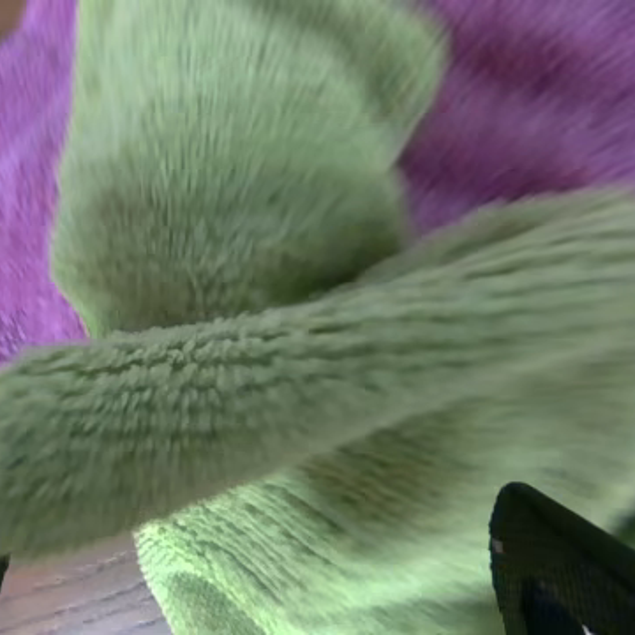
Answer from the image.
To line the gripper up with the green cloth near <336, 373>, it should move 1 cm to the right and 3 cm up.
